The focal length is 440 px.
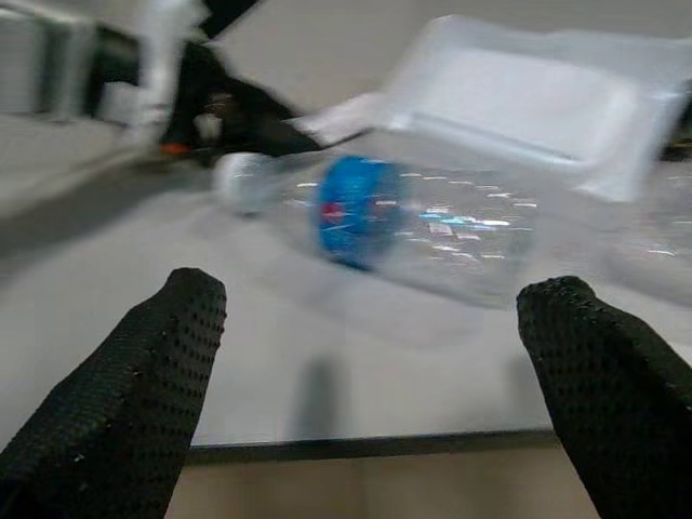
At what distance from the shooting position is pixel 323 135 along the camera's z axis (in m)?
0.280

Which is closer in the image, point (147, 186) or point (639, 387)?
point (639, 387)

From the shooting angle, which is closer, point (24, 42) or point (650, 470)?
point (650, 470)

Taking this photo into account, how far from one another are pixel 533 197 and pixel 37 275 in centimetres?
24.7

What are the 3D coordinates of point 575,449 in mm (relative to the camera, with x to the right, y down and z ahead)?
(41, 34, 78)

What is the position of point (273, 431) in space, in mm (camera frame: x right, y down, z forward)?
(-26, 63, 158)

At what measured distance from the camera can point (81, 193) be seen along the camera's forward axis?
0.277 metres

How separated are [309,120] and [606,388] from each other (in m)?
0.264

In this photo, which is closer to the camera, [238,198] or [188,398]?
[188,398]

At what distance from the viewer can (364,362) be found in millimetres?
175

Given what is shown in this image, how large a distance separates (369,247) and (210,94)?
131 mm

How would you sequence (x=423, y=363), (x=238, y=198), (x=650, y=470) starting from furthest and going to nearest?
(x=238, y=198), (x=423, y=363), (x=650, y=470)

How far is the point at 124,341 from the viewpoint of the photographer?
6.8 cm

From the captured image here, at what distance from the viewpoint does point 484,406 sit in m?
0.157

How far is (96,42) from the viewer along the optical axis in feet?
0.696

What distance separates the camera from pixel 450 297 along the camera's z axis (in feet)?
0.626

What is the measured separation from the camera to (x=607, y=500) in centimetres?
7.0

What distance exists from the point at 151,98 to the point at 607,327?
0.764ft

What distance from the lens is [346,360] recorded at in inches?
6.95

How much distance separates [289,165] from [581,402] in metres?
0.205

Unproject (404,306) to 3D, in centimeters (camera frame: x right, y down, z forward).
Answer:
(2.6, 2.2, 19.1)

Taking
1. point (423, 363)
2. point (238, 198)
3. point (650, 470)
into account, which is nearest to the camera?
point (650, 470)

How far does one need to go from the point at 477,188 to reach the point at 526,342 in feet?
0.398
